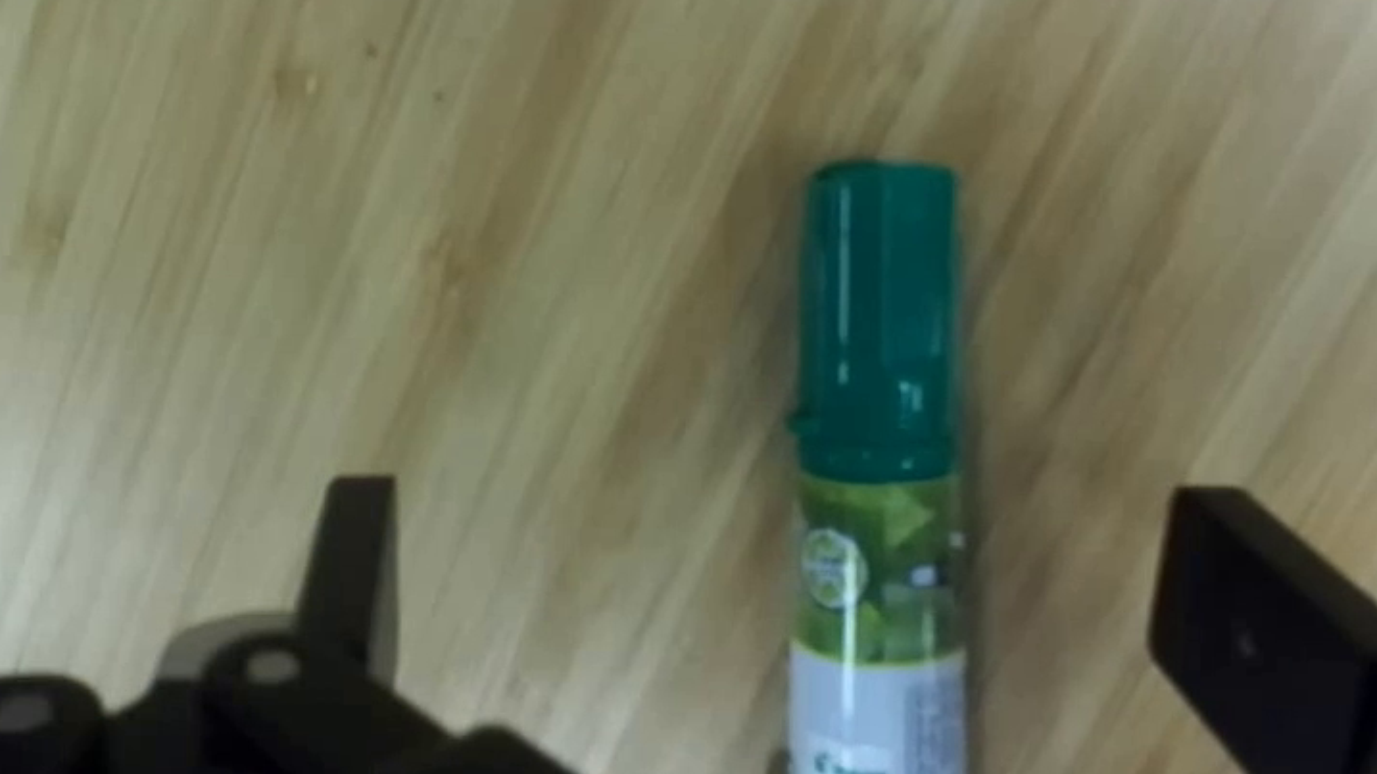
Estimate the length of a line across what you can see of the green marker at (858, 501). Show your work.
Actual size ~ 1.8 cm
Edge pixels: (800, 501), (967, 502)
Size in pixels = sqrt((967 - 800)**2 + (502 - 501)**2) = 167 px
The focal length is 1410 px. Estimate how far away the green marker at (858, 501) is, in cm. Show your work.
Depth = focal length * actual size / size in pixels = 1410 * 1.8 / 167 = 15.2 cm
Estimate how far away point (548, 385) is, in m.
0.18
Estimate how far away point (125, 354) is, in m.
0.19
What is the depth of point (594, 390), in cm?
18.0
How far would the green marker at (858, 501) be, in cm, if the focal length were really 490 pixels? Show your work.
Depth = focal length * actual size / size in pixels = 490 * 1.8 / 167 = 5.3 cm
